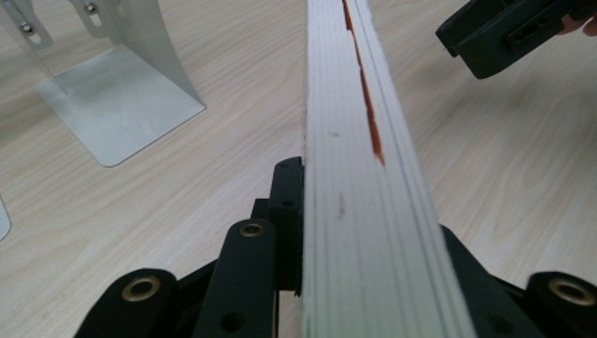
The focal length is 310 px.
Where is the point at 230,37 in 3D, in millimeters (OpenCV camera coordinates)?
(-68, -132, 304)

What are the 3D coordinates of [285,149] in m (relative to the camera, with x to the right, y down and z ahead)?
(-0.009, -0.014, 0.216)

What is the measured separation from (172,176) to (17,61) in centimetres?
22.3

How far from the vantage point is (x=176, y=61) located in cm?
22.9

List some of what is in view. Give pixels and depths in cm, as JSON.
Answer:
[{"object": "page block", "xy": [351, 175], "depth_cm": 7.0}]

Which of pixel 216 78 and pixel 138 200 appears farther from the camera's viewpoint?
pixel 216 78

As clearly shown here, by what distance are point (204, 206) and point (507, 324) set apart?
0.542 ft

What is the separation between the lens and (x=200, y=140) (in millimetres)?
222

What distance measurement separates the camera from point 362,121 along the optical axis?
82 millimetres

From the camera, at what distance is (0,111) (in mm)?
241

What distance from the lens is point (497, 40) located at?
0.485 feet

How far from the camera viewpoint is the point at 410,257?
2.27 inches

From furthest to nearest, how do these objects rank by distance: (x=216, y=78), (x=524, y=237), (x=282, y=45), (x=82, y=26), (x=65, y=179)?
(x=82, y=26), (x=282, y=45), (x=216, y=78), (x=65, y=179), (x=524, y=237)

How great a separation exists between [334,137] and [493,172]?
0.569 feet

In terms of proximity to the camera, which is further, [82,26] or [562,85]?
[82,26]

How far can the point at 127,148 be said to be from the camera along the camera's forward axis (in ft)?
0.710

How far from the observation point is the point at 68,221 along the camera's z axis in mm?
183

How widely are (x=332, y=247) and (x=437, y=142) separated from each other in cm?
18.8
